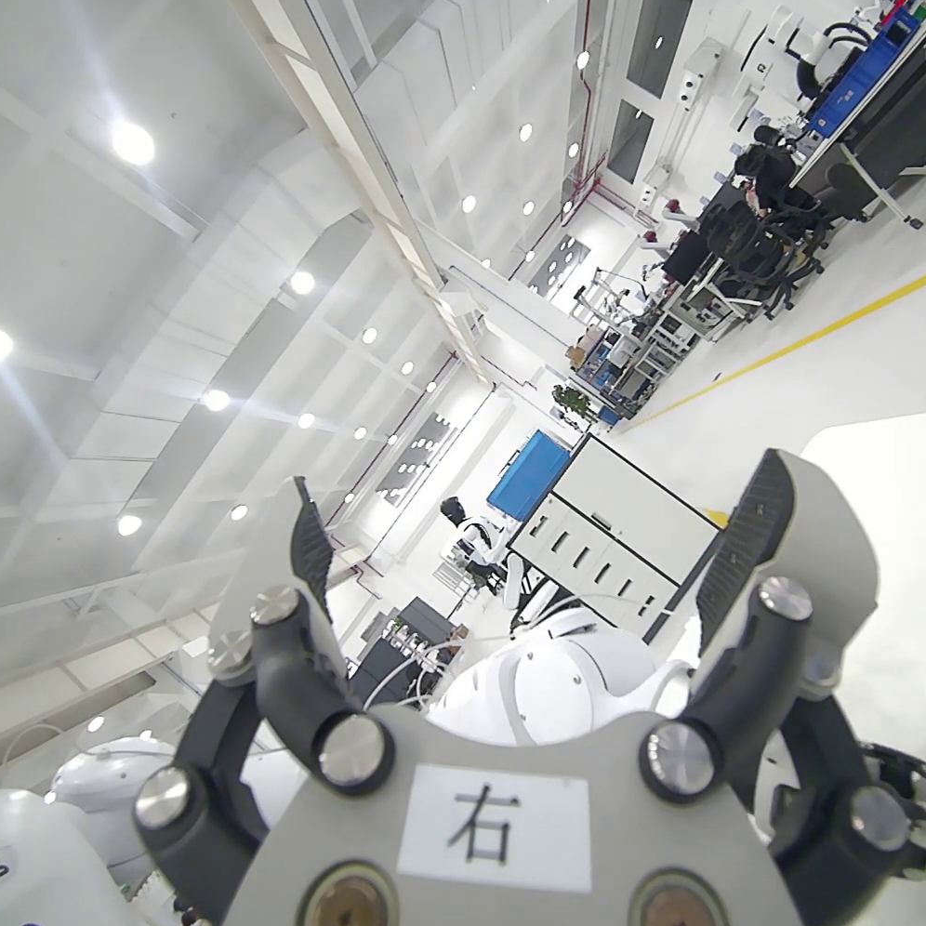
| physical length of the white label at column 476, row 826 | 24 millimetres |
